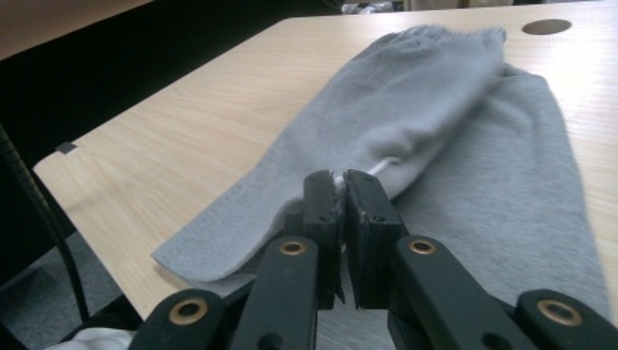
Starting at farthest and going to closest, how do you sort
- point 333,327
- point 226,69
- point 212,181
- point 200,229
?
point 226,69 → point 212,181 → point 200,229 → point 333,327

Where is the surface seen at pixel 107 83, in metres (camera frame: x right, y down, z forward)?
(-0.593, -0.267, 0.926)

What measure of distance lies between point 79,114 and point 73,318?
27.53 inches

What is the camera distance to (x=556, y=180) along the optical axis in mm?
222

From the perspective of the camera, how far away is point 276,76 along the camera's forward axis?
1.569ft

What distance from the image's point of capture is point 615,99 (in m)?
0.27

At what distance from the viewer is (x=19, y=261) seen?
1025 mm

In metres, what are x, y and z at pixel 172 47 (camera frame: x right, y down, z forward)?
(-0.415, -0.389, 0.963)

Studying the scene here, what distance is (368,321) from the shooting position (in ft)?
0.61

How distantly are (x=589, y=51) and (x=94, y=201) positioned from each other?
1.822ft

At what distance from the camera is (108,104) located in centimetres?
95.1

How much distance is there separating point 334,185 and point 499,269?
5.66 inches

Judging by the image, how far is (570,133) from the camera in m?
0.25

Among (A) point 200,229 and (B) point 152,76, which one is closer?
(A) point 200,229

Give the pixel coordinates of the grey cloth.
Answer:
[437,110]

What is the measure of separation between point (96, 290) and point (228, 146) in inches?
43.03

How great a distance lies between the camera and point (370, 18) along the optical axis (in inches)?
21.83

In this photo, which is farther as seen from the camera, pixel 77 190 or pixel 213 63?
pixel 213 63
